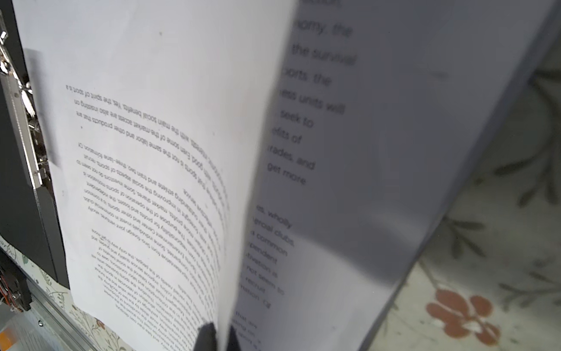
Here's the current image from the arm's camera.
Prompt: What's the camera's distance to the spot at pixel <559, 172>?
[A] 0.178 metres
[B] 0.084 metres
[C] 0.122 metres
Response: B

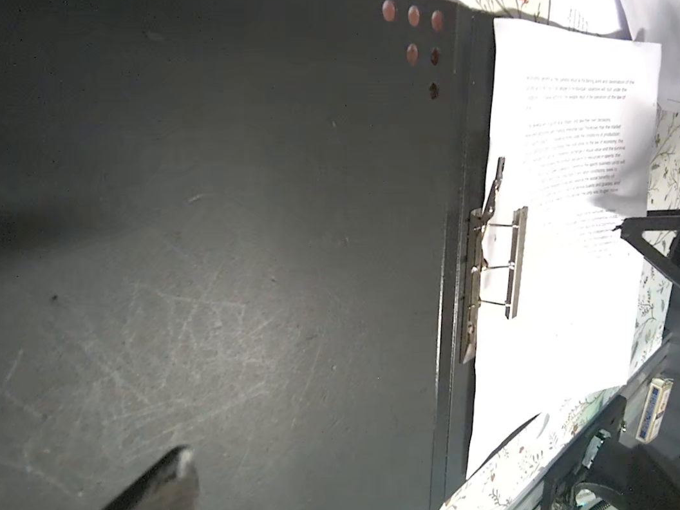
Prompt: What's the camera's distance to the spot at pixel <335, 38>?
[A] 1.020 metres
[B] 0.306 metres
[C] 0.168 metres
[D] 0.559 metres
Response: C

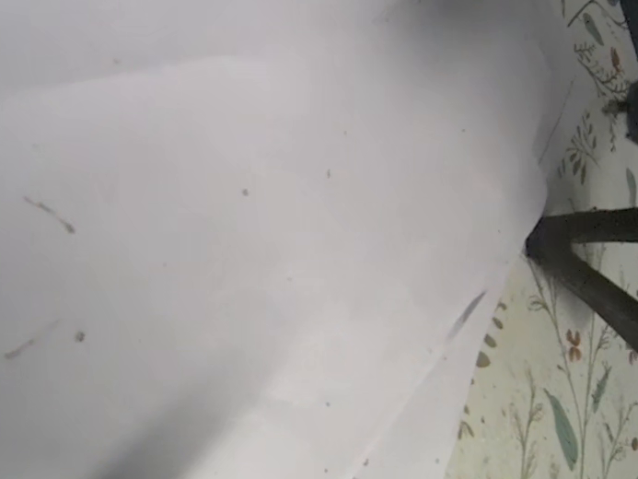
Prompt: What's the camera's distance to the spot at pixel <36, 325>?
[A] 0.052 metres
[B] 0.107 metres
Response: B

